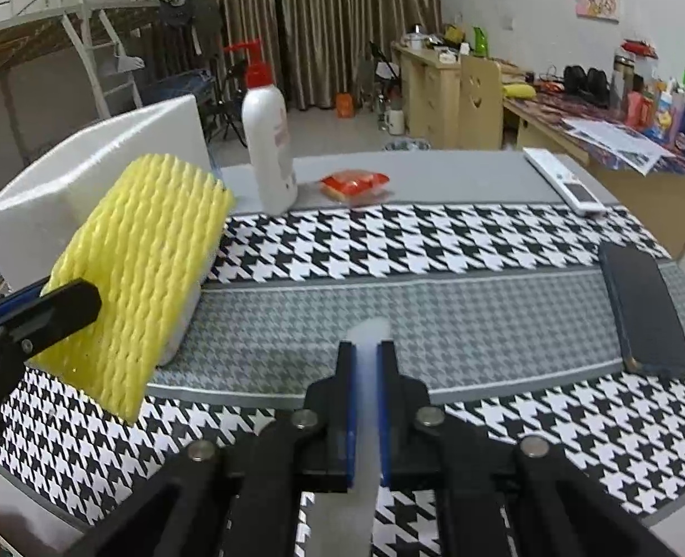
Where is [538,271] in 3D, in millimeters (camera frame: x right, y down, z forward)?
(182, -5, 280)

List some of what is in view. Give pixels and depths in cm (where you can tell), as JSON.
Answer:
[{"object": "white pump bottle", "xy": [268, 135], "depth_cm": 32.4}, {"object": "thin translucent white sheet", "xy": [368, 385]}, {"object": "dark phone", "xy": [643, 307], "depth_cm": 21.2}, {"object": "houndstooth tablecloth", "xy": [476, 240], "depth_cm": 32.3}]

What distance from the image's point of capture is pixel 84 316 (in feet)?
0.341

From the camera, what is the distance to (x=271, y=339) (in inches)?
10.09

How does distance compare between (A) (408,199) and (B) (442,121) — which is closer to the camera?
(A) (408,199)

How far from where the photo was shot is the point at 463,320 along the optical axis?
0.251 meters

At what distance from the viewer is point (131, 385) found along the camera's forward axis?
0.359 ft

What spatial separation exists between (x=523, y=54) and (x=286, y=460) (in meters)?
2.188

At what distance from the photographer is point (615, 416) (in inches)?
6.52

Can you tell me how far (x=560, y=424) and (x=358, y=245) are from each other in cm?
24.0

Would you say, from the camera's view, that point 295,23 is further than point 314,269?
Yes

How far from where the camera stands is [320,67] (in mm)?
3133

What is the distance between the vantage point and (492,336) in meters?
0.236

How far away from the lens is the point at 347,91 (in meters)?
3.370

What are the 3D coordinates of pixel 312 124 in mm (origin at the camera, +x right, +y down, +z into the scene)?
(-309, -1478, 3050)

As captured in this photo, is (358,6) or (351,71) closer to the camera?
(358,6)

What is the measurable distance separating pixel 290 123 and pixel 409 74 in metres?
1.395

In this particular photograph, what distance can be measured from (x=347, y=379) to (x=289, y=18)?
387.8 centimetres
